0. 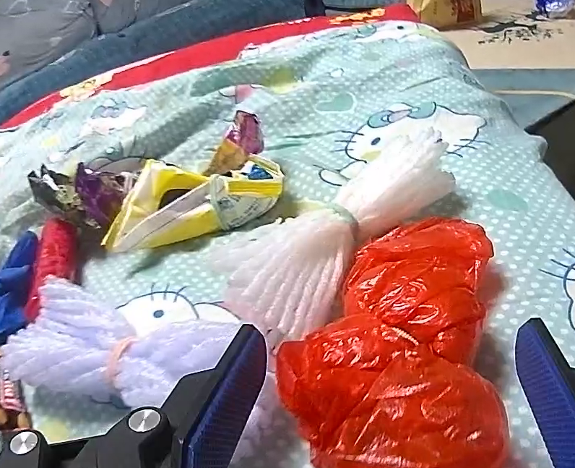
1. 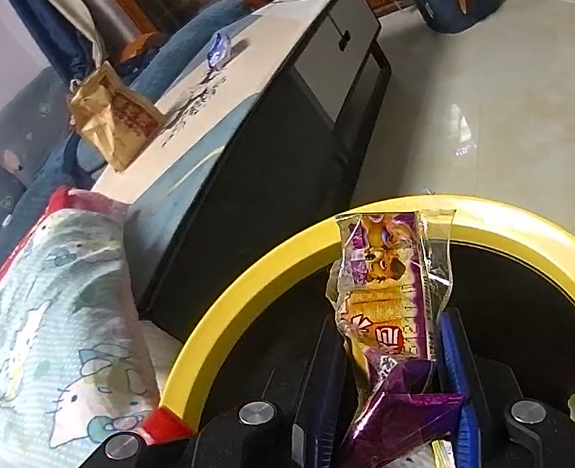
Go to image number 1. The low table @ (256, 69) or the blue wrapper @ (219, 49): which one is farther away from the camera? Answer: The blue wrapper.
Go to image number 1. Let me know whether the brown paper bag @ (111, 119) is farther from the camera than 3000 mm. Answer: Nope.
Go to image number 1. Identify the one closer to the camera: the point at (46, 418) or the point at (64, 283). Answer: The point at (46, 418).
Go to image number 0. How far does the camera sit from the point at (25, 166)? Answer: 466 mm.
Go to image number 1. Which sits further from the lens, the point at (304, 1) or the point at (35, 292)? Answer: The point at (304, 1).
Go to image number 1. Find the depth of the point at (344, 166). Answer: 1156 mm.
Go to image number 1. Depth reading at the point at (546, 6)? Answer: 1210 mm.
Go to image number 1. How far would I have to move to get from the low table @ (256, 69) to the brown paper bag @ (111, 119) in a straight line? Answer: 396 mm.
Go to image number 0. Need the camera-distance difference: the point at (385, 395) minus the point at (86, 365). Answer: -60 mm.
